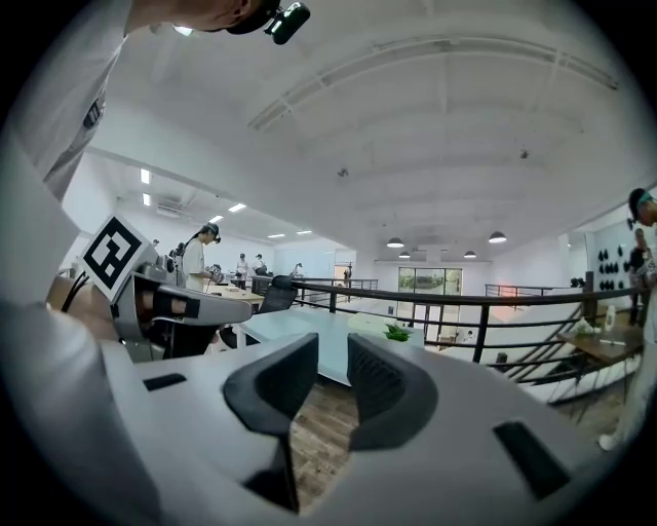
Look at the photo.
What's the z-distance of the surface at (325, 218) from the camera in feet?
Approximately 13.4 feet.
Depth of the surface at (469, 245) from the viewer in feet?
Approximately 18.3 feet.
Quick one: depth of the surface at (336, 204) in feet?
Approximately 14.4 feet.
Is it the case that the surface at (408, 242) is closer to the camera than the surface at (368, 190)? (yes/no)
No.
